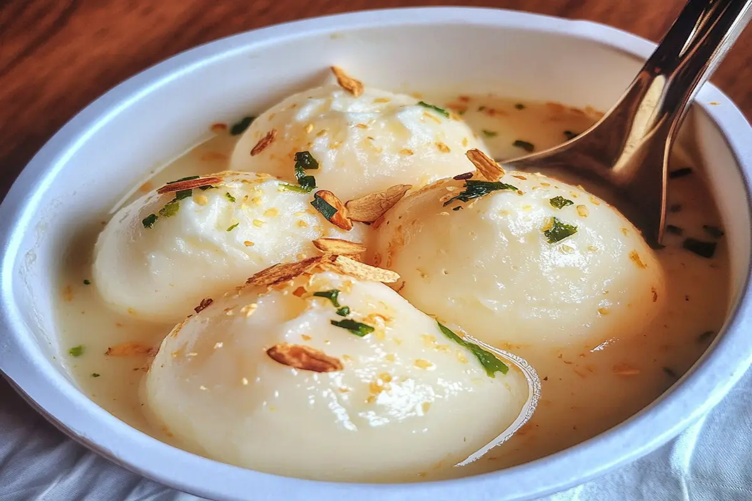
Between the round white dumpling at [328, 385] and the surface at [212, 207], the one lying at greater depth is the surface at [212, 207].
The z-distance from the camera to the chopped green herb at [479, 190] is 15.3 cm.
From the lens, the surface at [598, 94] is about 19.8 cm away.
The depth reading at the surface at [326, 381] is 13.6 cm.
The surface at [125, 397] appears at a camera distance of 15.3 cm.
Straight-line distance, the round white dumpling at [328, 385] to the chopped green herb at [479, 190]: 3.9 cm.
